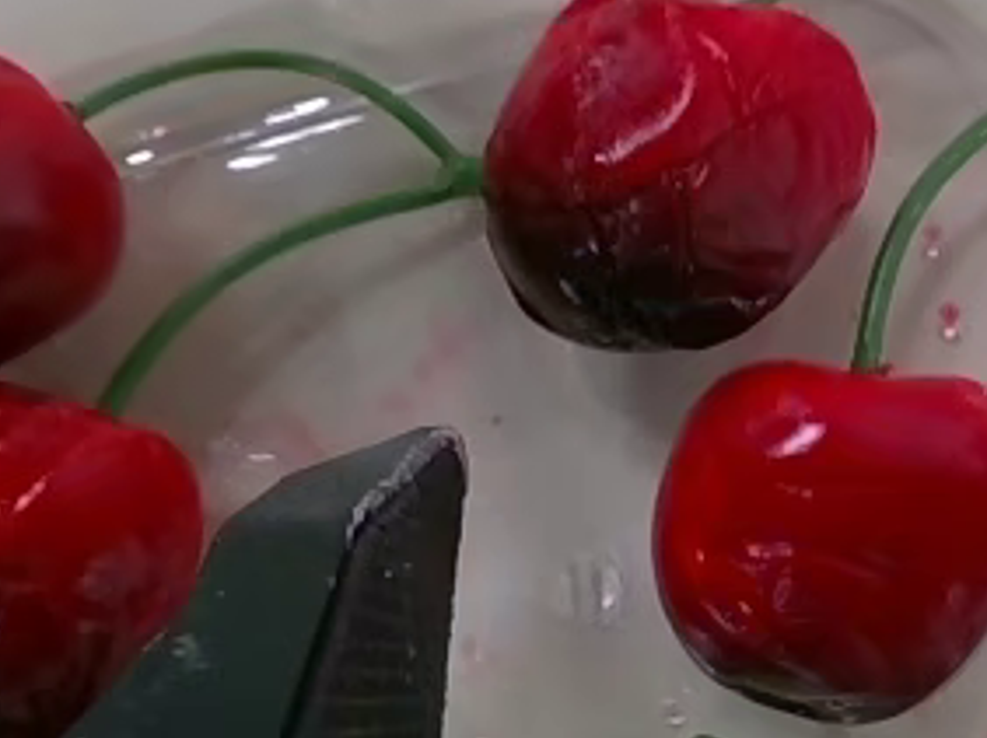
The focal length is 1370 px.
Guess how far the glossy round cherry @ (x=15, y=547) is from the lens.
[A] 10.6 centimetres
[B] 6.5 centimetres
[A]
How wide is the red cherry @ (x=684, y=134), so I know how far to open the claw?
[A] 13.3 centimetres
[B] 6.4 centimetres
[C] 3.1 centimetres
[C]
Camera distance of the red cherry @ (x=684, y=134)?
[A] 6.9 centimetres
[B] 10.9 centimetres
[B]
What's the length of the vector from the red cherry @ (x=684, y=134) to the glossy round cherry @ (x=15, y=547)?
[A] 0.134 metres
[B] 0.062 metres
[B]
